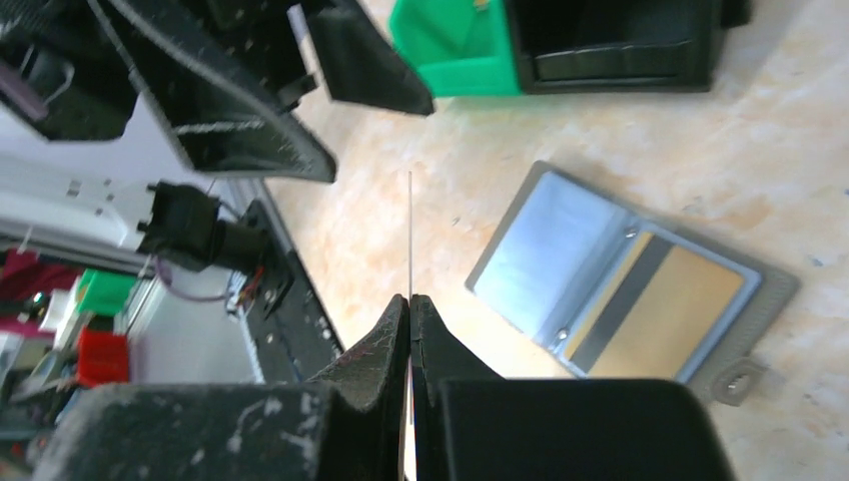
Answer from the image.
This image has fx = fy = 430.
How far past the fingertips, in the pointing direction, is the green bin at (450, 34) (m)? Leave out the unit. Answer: 0.313
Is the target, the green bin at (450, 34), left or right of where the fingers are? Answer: right
